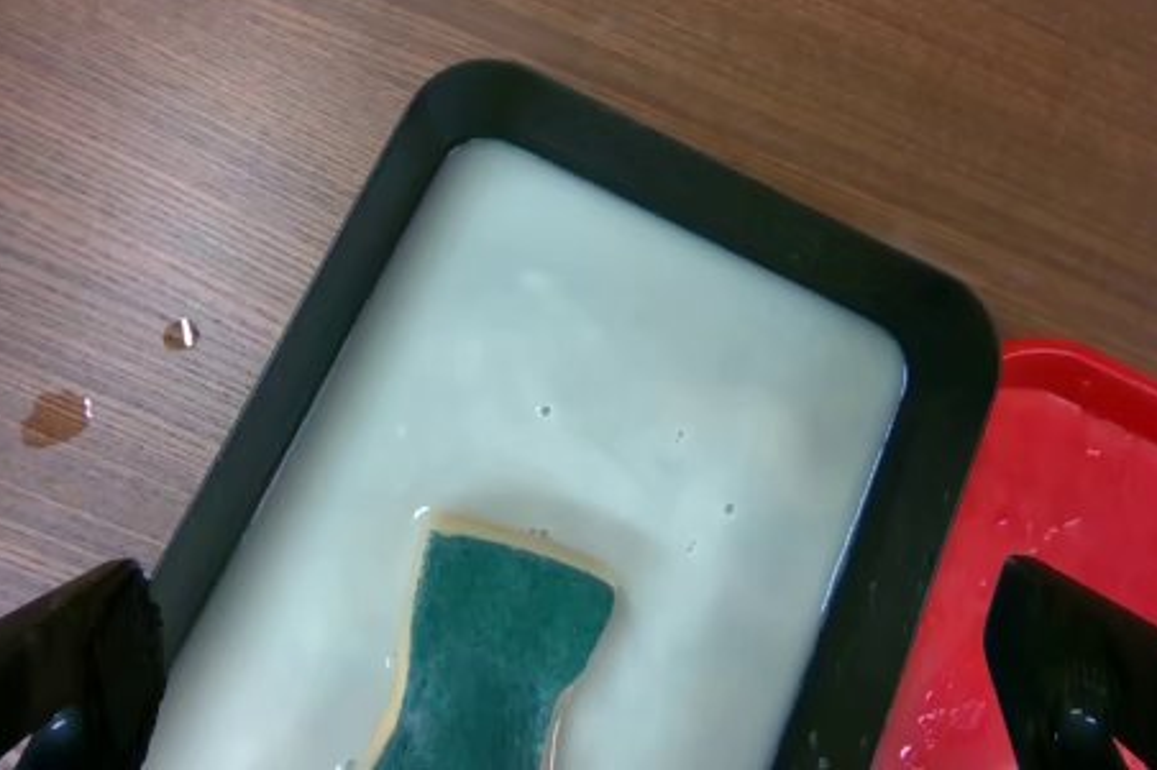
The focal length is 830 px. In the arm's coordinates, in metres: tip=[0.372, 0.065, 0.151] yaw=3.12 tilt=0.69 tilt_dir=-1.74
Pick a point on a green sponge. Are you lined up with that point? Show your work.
Green sponge: pixel (513, 599)
Where the gripper would land, going straight down: (507, 540)
Error right in the picture ≈ 0.002 m
Error up in the picture ≈ -0.017 m
Picture right, in the arm's axes = (cos(yaw), sin(yaw)) = (cos(3.12), sin(3.12)) = (-1.000, 0.022)
Picture up, in the arm's axes = (-sin(yaw), cos(yaw)) = (-0.022, -1.000)
Move = error right × picture right + error up × picture up = 0.002 × (-1.000, 0.022) + (-0.017) × (-0.022, -1.000) = (-0.002, 0.017) m
Target = tip + move = (0.372, 0.065) + (-0.002, 0.017) = (0.370, 0.082) m
Length of the move = √((-0.002)² + 0.017²) = 0.017 m
Lined up (within 0.02 m)? 0.017 < 0.02, so yes
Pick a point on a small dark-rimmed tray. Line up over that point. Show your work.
Small dark-rimmed tray: pixel (485, 101)
Where the gripper would land, going straight down: (507, 540)
Error right in the picture ≈ -0.011 m
Error up in the picture ≈ 0.130 m
Picture right, in the arm's axes = (cos(yaw), sin(yaw)) = (cos(3.12), sin(3.12)) = (-1.000, 0.022)
Picture up, in the arm's axes = (-sin(yaw), cos(yaw)) = (-0.022, -1.000)
Move = error right × picture right + error up × picture up = -0.011 × (-1.000, 0.022) + 0.130 × (-0.022, -1.000) = (0.008, -0.130) m
Target = tip + move = (0.372, 0.065) + (0.008, -0.130) = (0.380, -0.065) m
Length of the move = √(0.008² + (-0.130)²) = 0.130 m
Lined up before the move (within 0.02 m)? 0.130 ≥ 0.02, so no
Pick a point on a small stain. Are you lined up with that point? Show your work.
Small stain: pixel (57, 420)
Where the gripper would land, going straight down: (507, 540)
Error right in the picture ≈ -0.133 m
Error up in the picture ≈ 0.032 m
Picture right, in the arm's axes = (cos(yaw), sin(yaw)) = (cos(3.12), sin(3.12)) = (-1.000, 0.022)
Picture up, in the arm's axes = (-sin(yaw), cos(yaw)) = (-0.022, -1.000)
Move = error right × picture right + error up × picture up = -0.133 × (-1.000, 0.022) + 0.032 × (-0.022, -1.000) = (0.132, -0.035) m
Target = tip + move = (0.372, 0.065) + (0.132, -0.035) = (0.504, 0.030) m
Length of the move = √(0.132² + (-0.035)²) = 0.137 m
Lined up (within 0.02 m)? 0.137 ≥ 0.02, so no
